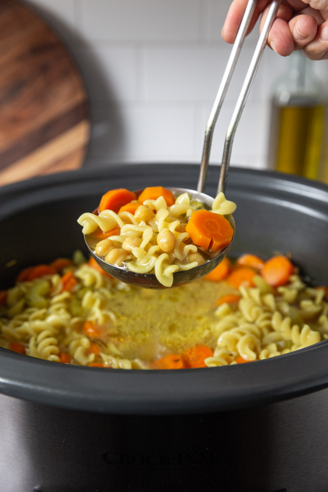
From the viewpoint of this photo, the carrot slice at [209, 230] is 43.0 cm away.
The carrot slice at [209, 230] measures 2.9 cm across.
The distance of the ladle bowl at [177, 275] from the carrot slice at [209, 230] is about 3.5 cm.
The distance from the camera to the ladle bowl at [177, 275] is 42.0 cm.
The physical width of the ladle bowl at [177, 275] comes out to 8.0 cm.
